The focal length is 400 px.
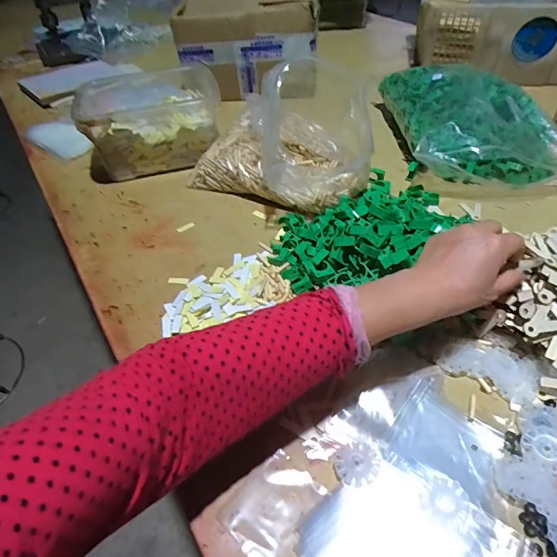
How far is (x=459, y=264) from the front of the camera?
0.369 metres

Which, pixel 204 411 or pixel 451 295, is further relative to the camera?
pixel 451 295

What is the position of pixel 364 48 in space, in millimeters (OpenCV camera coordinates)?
(276, -741, 1305)

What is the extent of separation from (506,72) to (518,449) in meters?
0.834

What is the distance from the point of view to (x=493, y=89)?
26.86 inches

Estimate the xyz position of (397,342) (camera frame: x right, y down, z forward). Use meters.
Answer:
(0.128, 0.068, 0.433)

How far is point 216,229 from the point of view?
615 mm

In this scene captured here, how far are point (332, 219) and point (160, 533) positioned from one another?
86.9cm

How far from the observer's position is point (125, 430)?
0.234m

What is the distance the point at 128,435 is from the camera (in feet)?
0.766

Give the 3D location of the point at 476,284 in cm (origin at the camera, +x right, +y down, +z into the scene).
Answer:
(18.0, 0.6, 36.6)

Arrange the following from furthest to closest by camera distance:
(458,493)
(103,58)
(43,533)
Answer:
(103,58) > (458,493) > (43,533)

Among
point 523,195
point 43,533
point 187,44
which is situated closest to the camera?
point 43,533

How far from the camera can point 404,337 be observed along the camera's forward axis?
438 mm

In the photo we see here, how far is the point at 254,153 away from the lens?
634 mm

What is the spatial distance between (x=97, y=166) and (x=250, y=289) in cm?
42.2

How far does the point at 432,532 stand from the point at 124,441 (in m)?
0.253

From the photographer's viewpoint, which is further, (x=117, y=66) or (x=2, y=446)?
(x=117, y=66)

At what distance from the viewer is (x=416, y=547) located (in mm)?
314

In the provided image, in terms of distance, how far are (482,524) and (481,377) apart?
142 millimetres

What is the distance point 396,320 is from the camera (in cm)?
34.0

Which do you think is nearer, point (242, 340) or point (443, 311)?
point (242, 340)

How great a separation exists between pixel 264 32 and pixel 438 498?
0.848 m
